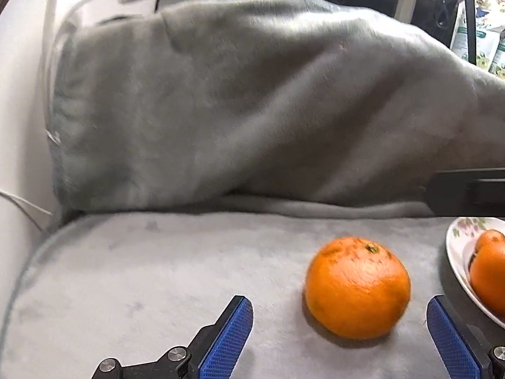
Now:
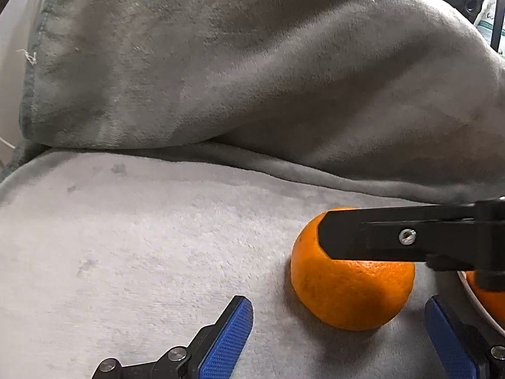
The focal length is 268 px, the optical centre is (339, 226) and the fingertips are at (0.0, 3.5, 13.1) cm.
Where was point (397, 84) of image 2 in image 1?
[380, 117]
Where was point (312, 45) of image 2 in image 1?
[296, 100]
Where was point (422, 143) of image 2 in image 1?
[415, 164]
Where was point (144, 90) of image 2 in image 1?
[161, 158]
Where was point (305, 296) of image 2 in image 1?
[318, 314]
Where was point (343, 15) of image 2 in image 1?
[317, 67]
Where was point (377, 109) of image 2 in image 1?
[368, 142]
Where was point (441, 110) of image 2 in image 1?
[425, 132]
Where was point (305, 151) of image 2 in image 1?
[312, 190]
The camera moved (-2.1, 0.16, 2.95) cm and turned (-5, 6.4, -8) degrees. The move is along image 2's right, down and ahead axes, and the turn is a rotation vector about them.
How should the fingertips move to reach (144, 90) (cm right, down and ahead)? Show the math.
Same point in image 1: (161, 158)
Lens distortion: too large to triangulate
Estimated depth ≈ 14.3 cm
Right of the camera ≈ -14.8 cm
Down from the camera ≈ -10.3 cm
Offset = (right, down, depth) - fingertips = (-14.8, -10.3, 14.3) - (0.0, 3.5, 13.1) = (-14.8, -13.8, 1.2) cm
Would the fingertips close on that exact spot? no
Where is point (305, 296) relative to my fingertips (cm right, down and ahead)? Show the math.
Same point in image 1: (318, 314)
Lens distortion: small
Corrected for the turn = (318, 314) rotated by (5, -6.4, 8) degrees = (278, 284)
Parallax in x = 278 - 305 = -27 px
Pixels from centre = 278 - 339 = -61 px
Depth = (focal length * move right - pixels from centre * move ahead) / parallax = (268 * (-2.1) - (-61) * 2.95) / (-27) = (-562.8 - (-179.95)) / (-27) = -382.85 / (-27) = 14.2 cm
Right of the camera = (x - centre x) * depth / focal length = (305 - 339) * 14.2 / 268 = -1.8 cm
Down from the camera = (y - centre y) * depth / focal length = (296 - 226) * 14.2 / 268 = 3.7 cm
Offset = (right, down, depth) - fingertips = (-1.8, 3.7, 14.2) - (0.0, 3.5, 13.1) = (-1.8, 0.2, 1.1) cm
Would the fingertips close on that exact spot? maybe
